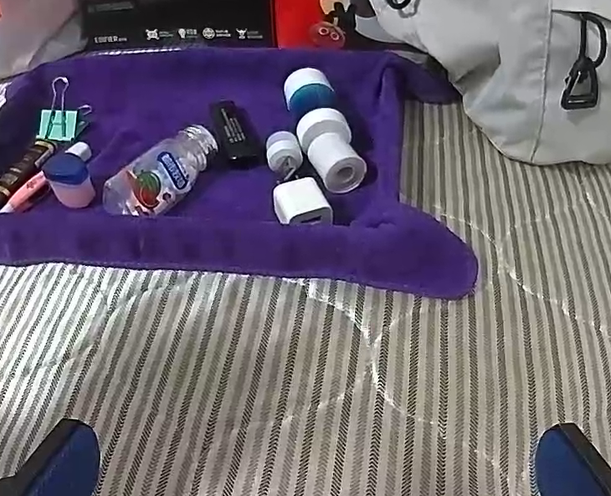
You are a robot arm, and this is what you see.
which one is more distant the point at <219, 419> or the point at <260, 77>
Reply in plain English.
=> The point at <260, 77>.
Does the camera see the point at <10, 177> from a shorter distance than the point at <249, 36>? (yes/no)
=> Yes
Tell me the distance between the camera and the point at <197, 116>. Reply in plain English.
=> It's roughly 403mm from the lens.
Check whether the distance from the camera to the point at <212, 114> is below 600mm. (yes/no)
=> Yes
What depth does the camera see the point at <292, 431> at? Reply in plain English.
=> Somewhere near 235mm.
